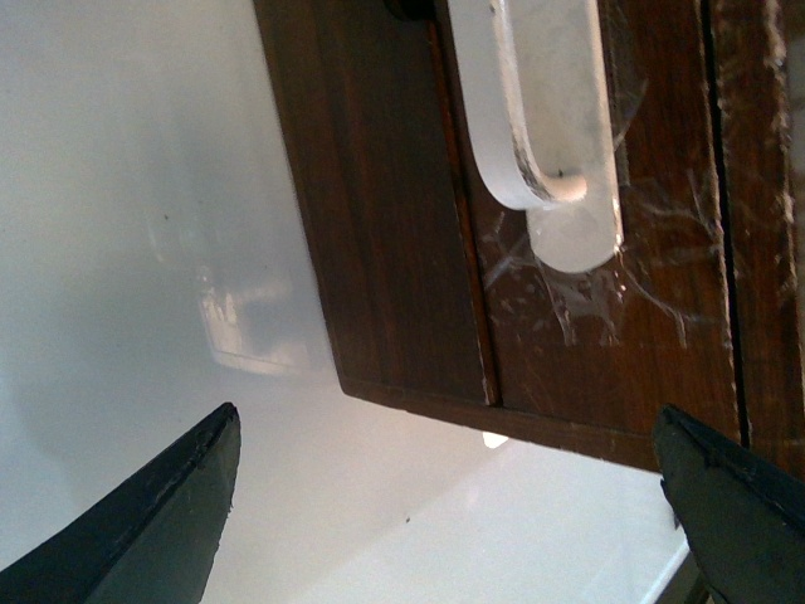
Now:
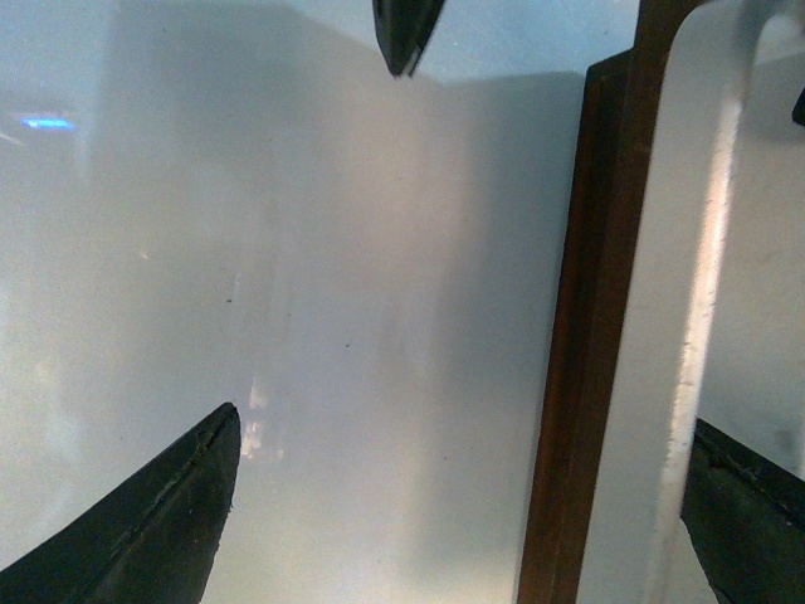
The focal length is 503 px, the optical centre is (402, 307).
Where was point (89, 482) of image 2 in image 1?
out of view
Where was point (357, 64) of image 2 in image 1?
out of view
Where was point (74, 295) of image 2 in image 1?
out of view
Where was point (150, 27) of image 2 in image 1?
out of view
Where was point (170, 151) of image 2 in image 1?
out of view
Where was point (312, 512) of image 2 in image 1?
out of view
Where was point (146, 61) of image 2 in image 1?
out of view
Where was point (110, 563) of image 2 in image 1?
on the gripper
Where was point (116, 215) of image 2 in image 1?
out of view
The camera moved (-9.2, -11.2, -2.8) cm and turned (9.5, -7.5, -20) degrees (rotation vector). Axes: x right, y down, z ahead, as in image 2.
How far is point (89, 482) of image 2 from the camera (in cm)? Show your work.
In image 1: out of view, so can't triangulate
Estimated depth ≈ 18.2 cm
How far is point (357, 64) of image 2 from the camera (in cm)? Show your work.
In image 1: out of view, so can't triangulate
Estimated depth ≈ 22.5 cm
